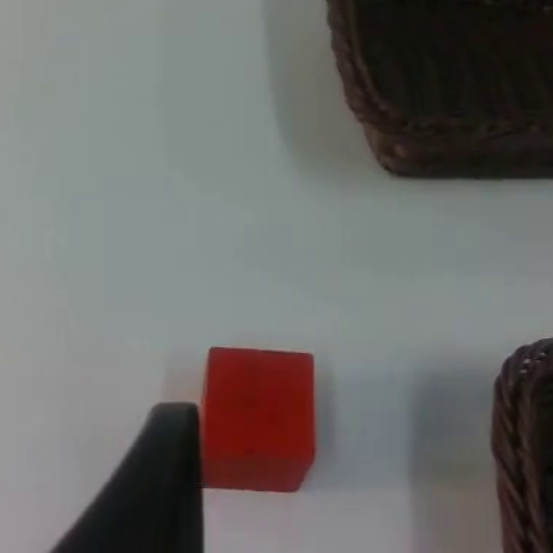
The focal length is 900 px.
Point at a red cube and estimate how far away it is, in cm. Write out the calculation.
Position in the image: (258, 409)
Opposite edges: (258, 350), (258, 490)
Size in pixels = 490 - 350 = 140 px
Actual size ≈ 6.5 cm
Distance = focal length × actual size / size in pixels = 900 × 6.5 / 140 = 41.8 cm
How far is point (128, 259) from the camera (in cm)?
48.8
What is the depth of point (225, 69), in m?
0.576
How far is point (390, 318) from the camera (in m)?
0.481
